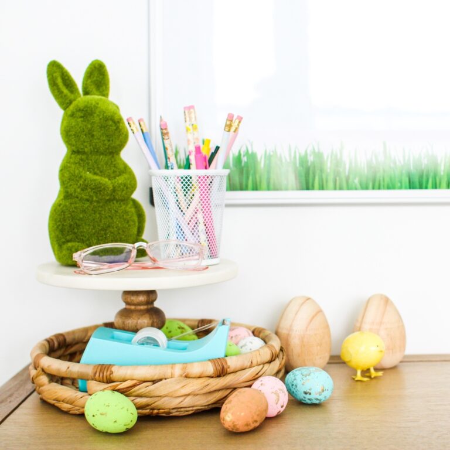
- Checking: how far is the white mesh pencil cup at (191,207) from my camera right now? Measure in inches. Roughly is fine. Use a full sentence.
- Looking through the camera, the white mesh pencil cup at (191,207) is about 36 inches away.
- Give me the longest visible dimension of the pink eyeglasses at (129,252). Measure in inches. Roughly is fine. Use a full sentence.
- Physically, the pink eyeglasses at (129,252) is about 6 inches in length.
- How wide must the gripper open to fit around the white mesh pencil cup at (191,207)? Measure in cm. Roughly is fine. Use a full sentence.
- From the image, the width of the white mesh pencil cup at (191,207) is estimated at 9 centimeters.
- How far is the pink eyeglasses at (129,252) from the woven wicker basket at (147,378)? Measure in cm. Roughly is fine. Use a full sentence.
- A straight line from the pink eyeglasses at (129,252) to the woven wicker basket at (147,378) would be 16 centimeters long.
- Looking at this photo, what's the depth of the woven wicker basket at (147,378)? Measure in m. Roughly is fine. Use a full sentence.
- The distance between the lens and the woven wicker basket at (147,378) is 0.79 meters.
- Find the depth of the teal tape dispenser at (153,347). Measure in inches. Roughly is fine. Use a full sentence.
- The camera is separated from the teal tape dispenser at (153,347) by 33 inches.
